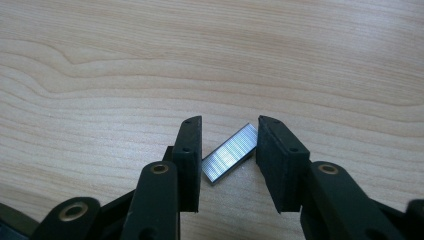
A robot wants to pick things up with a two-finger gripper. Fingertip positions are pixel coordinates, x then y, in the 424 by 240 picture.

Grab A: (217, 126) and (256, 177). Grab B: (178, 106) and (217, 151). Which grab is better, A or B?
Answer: A

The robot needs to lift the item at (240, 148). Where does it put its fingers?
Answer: [[210, 131], [255, 181]]

